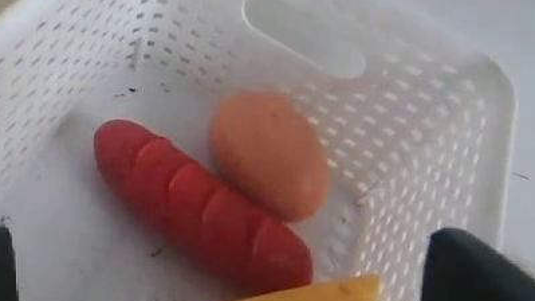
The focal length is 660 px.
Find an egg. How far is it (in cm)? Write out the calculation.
Pixel: (268, 153)
Opposite edges: (216, 110), (326, 190)
Span in the image = √((326 - 216)² + (190 - 110)²) = 136 px
True span ≈ 5.5 cm
Distance = focal length · true span / span in the image = 660 · 5.5 / 136 = 26.7 cm
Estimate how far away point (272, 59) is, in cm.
27.5
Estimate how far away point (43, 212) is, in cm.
24.0
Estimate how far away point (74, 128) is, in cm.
26.7
